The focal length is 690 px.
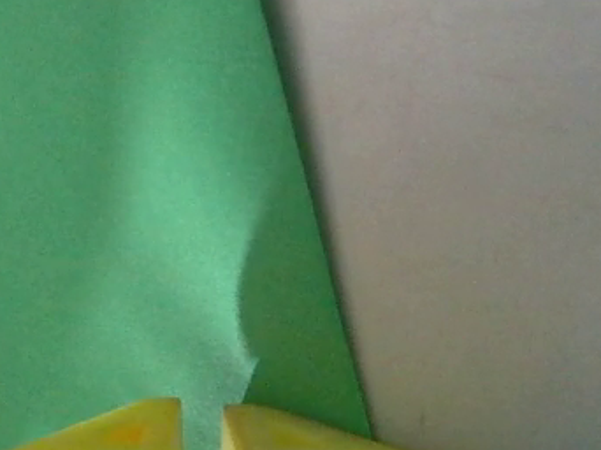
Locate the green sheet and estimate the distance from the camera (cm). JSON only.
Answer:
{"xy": [53, 116], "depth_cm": 8.5}

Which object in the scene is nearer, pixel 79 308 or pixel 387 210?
pixel 387 210

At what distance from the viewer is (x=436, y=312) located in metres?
0.070

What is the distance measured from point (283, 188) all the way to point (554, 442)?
3.5 cm

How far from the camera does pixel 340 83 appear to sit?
0.065 metres

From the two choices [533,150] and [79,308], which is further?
[79,308]

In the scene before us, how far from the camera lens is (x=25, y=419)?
121 millimetres

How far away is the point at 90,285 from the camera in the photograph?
3.76 inches

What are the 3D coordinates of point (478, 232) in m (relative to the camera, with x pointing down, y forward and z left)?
(0.001, 0.064, -0.016)

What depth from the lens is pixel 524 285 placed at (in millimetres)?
64

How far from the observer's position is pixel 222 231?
0.257 feet

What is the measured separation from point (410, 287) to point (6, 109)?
58 millimetres

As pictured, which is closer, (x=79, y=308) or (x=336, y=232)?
(x=336, y=232)

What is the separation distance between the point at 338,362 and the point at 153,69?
0.038m

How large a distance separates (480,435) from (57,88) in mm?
62

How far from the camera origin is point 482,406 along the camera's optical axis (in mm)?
72

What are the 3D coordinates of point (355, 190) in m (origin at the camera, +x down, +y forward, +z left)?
(-0.003, 0.069, -0.005)

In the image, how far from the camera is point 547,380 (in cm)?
6.7
